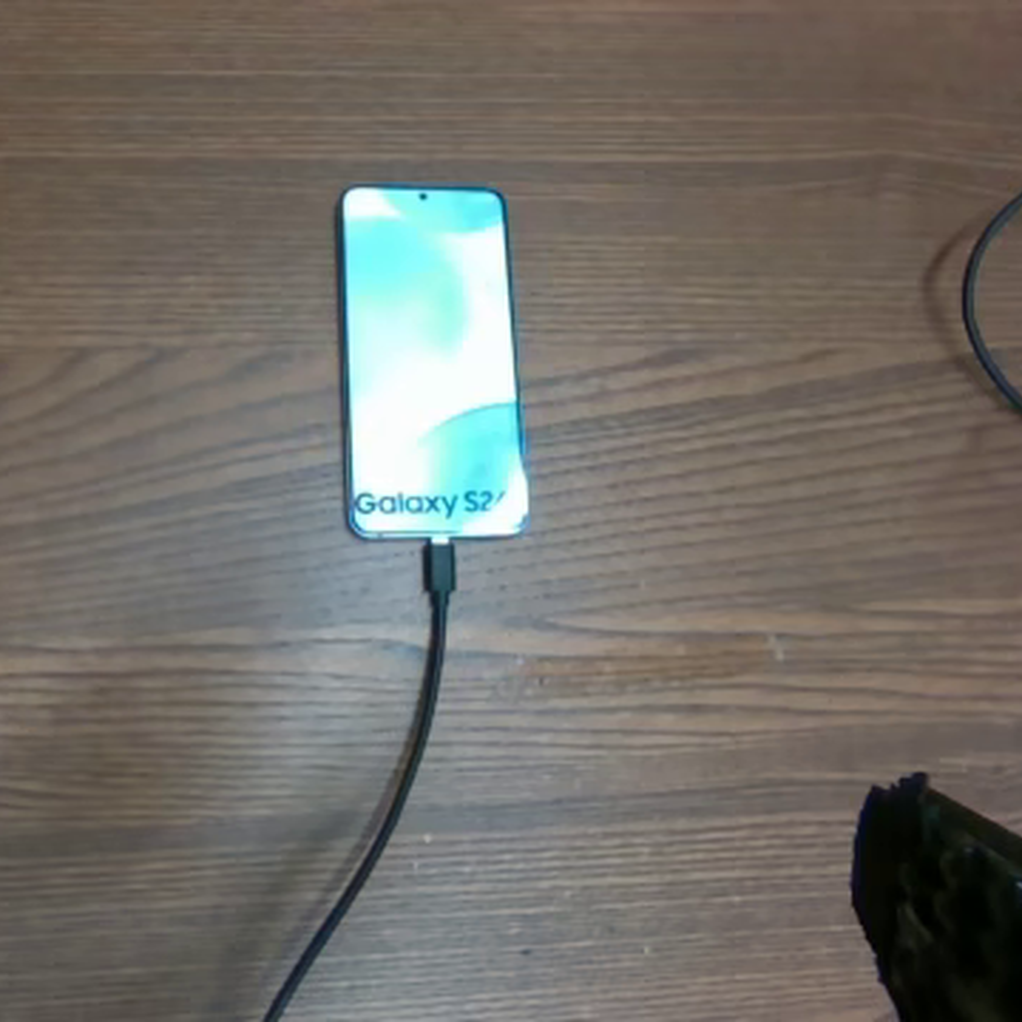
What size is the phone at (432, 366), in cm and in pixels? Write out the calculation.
Real span ≈ 15.6 cm
Edges: (427, 189), (438, 535)
Span in pixels = √((438 − 427)² + (535 − 189)²) = 346 px
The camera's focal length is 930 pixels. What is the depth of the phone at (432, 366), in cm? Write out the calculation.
Depth = focal length × real span / span in pixels = 930 × 15.6 / 346 = 41.9 cm
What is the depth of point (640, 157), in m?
0.440
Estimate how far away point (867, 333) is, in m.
0.435
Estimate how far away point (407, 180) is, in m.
0.422
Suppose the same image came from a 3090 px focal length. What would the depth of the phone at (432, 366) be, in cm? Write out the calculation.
Depth = focal length × real span / span in pixels = 3090 × 15.6 / 346 = 139.3 cm
